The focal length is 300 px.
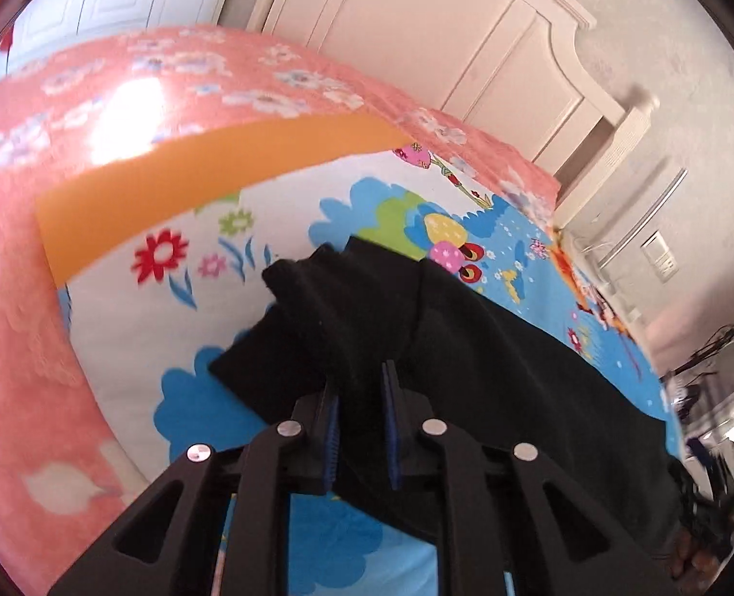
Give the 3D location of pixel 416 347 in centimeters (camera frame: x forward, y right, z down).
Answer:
(16.2, 2.7, 2.7)

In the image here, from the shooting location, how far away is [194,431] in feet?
0.411

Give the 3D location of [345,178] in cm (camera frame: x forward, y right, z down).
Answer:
(30.7, -2.3, -13.0)

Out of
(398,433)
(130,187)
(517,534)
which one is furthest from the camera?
(130,187)

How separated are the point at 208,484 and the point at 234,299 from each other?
0.138m

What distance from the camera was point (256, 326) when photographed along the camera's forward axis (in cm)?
16.3

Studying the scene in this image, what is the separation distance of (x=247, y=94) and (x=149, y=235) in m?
0.380

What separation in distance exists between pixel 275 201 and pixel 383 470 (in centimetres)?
21.9

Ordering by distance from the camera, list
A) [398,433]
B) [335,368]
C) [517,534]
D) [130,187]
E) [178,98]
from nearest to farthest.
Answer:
[517,534], [398,433], [335,368], [130,187], [178,98]

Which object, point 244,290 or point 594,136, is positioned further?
point 594,136

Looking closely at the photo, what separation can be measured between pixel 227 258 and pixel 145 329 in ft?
0.246

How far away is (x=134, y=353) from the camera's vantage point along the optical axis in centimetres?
12.8

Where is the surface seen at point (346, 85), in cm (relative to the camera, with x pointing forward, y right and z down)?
(63.9, -5.2, -55.9)

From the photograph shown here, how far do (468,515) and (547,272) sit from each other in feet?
1.468

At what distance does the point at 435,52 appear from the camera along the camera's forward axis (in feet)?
2.235

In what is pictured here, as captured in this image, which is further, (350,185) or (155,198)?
(350,185)

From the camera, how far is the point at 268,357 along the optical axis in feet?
0.503

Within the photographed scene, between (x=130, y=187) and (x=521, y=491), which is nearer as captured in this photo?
(x=521, y=491)

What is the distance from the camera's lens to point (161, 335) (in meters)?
0.141

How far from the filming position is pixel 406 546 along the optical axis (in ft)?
0.407

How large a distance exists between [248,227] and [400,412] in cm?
18.3

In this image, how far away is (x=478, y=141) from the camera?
24.50 inches

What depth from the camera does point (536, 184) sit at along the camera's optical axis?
605mm
